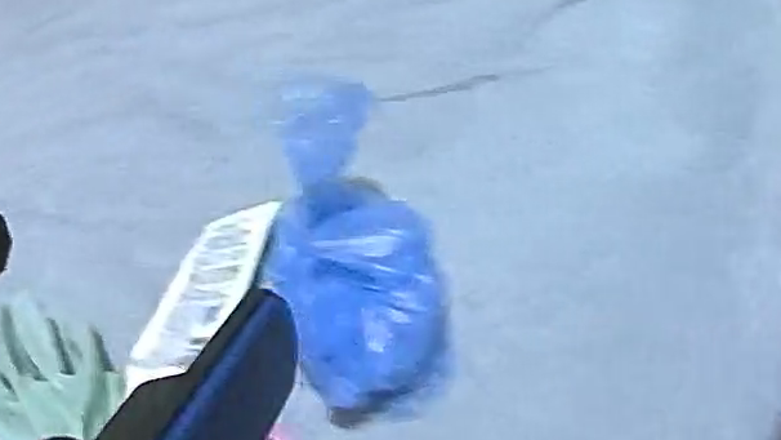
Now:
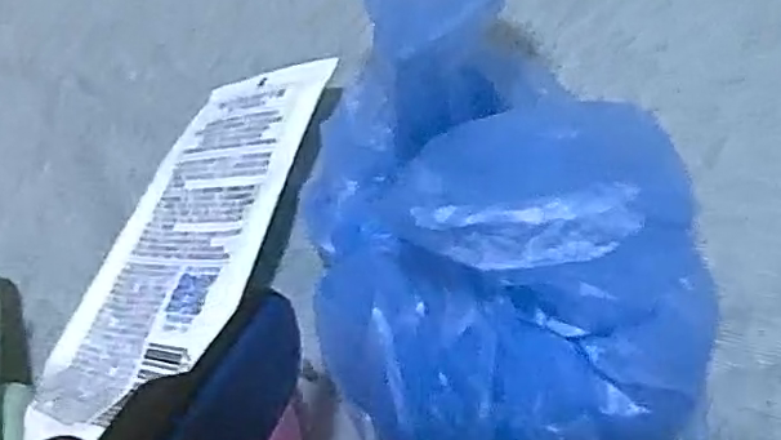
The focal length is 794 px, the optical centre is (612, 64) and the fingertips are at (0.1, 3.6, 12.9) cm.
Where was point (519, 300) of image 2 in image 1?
[355, 276]
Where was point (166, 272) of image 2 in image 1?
[196, 307]
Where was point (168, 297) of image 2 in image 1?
[199, 317]
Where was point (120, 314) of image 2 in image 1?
[171, 328]
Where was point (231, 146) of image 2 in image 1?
[224, 248]
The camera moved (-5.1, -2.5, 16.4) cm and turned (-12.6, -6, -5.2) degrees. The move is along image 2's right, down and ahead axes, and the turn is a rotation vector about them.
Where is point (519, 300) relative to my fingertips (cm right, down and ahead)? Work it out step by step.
Same point in image 1: (355, 276)
Lens distortion: too large to triangulate
Depth by eye ≈ 10.5 cm
Right of the camera = (x − centre x) × depth / focal length = (519 − 612) × 10.5 / 794 = -1.2 cm
Down from the camera = (y − centre y) × depth / focal length = (300 − 64) × 10.5 / 794 = 3.1 cm
From the fingertips = (right, down, depth) − fingertips = (-1.2, 3.1, 10.5) − (0.1, 3.6, 12.9) = (-1.3, -0.5, -2.4) cm
Between the fingers? maybe
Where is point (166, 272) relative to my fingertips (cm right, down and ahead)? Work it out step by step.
Same point in image 1: (196, 307)
Lens distortion: too large to triangulate
Depth by eye ≈ 14.7 cm
Right of the camera ≈ -9.6 cm
Down from the camera ≈ 4.5 cm
From the fingertips = (right, down, depth) − fingertips = (-9.6, 4.5, 14.7) − (0.1, 3.6, 12.9) = (-9.7, 0.9, 1.8) cm
Between the fingers? no
